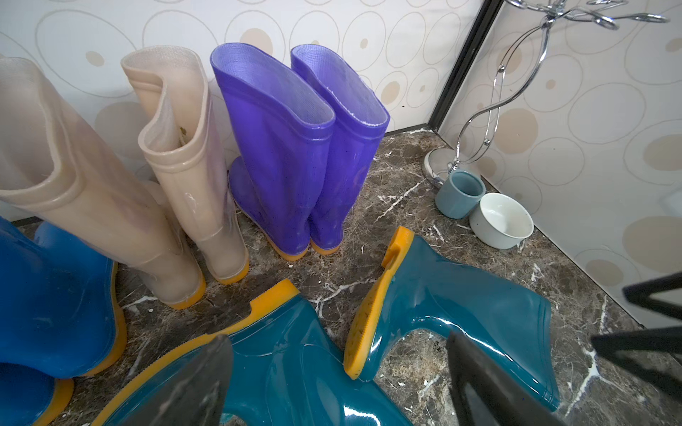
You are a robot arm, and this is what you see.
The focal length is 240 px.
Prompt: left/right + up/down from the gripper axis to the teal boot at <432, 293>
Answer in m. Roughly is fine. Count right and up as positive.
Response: 0.14, -0.18

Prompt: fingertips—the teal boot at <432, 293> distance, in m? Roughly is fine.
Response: 0.31

